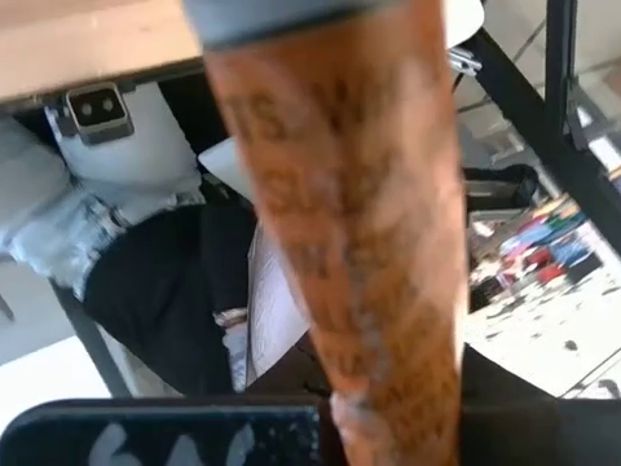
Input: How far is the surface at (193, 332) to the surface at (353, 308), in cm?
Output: Approx. 74.0 cm
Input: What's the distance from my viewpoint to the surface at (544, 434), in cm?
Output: Approx. 3.5 cm
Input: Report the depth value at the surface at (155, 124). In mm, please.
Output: Approx. 782 mm
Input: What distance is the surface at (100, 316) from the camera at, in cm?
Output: Approx. 77.4 cm
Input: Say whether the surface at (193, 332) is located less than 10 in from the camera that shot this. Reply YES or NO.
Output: NO
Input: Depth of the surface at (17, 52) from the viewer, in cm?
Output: Approx. 34.7 cm
